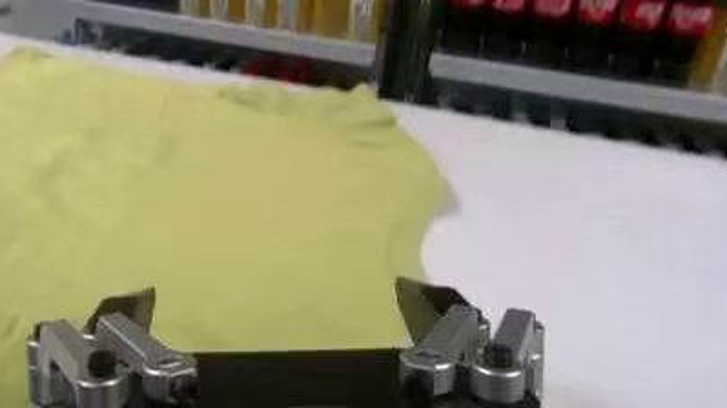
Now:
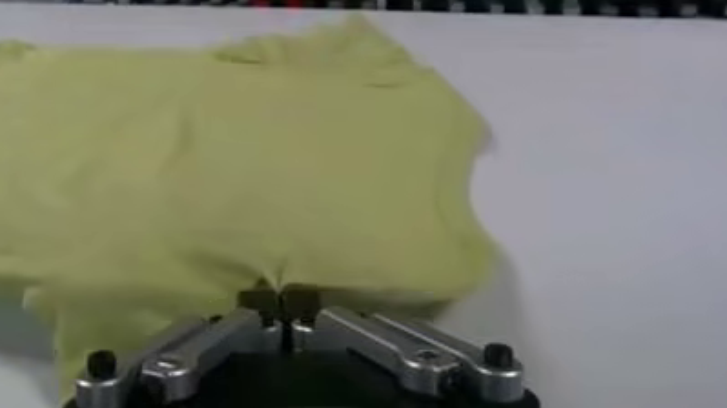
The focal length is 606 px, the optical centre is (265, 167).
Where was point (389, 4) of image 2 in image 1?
[380, 95]
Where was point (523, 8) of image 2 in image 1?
[512, 119]
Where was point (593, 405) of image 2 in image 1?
out of view
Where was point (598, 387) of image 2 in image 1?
out of view
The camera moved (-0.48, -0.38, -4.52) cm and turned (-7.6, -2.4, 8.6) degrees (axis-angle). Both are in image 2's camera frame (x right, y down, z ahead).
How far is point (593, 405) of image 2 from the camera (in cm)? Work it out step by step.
Match in image 1: out of view, so can't triangulate
Depth ≈ 28.1 cm
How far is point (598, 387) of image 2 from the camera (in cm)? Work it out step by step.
Match in image 1: out of view, so can't triangulate
Depth ≈ 28.9 cm
